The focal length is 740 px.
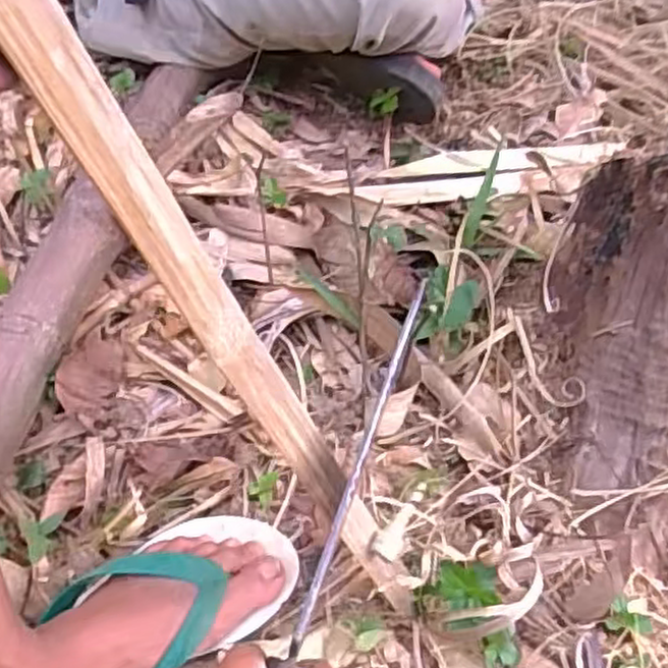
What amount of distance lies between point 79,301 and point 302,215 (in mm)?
249

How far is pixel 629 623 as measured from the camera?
1.702 ft

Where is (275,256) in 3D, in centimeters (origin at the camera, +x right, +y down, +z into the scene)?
(-5.9, -7.9, 74.8)

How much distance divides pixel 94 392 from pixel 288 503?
0.193 m

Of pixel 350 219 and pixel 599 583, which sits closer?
pixel 599 583

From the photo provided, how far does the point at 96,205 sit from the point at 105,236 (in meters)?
0.031

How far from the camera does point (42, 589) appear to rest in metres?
0.539

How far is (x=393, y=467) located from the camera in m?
0.599

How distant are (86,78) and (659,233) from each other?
0.401 metres

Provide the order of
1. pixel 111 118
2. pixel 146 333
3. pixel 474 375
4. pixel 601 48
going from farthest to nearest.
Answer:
pixel 601 48, pixel 146 333, pixel 474 375, pixel 111 118

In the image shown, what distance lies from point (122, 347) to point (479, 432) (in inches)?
12.96

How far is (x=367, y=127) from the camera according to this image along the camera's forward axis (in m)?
0.907

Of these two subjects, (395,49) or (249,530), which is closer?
(249,530)

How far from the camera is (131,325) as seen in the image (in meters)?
0.717

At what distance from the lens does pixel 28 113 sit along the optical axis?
89.1 cm

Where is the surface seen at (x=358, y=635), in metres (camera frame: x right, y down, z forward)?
(0.017, 0.212, 0.526)

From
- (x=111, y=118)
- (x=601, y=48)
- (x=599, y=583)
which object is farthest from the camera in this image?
(x=601, y=48)

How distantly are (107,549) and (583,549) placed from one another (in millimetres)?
341

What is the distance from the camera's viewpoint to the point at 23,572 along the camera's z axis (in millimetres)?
537

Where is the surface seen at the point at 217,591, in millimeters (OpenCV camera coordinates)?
(-80, 176, 510)

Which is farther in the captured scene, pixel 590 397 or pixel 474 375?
pixel 474 375

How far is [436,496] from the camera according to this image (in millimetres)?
579

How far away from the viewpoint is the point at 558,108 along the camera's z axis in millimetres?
874
